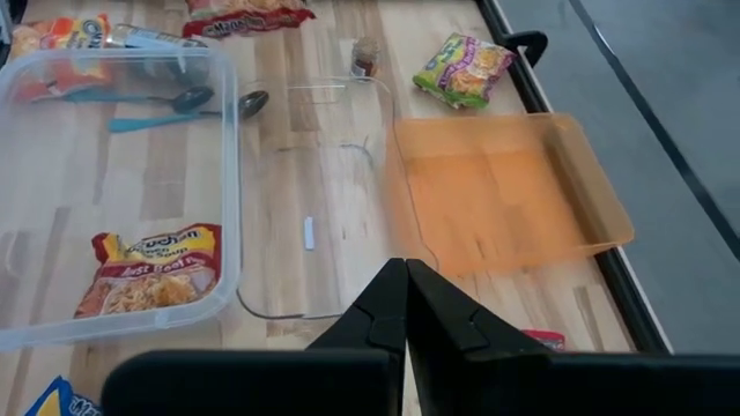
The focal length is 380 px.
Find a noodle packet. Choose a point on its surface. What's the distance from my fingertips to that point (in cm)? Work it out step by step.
Where the fingertips would meet: at (406, 273), depth ≈ 10.9 cm
Noodle packet: at (458, 76), depth ≈ 54.3 cm
Ahead = object depth - fingertip depth = 54.3 - 10.9 = 43.4 cm
Right of the fingertips ≈ 11.7 cm
Down from the fingertips ≈ -21.1 cm
Straight-line distance = sqrt(ahead^2 + right^2 + down^2) = sqrt(43.4^2 + 11.7^2 + (-21.1)^2) = 49.7 cm
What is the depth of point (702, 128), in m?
1.936
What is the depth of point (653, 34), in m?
2.277
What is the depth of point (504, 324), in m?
0.067
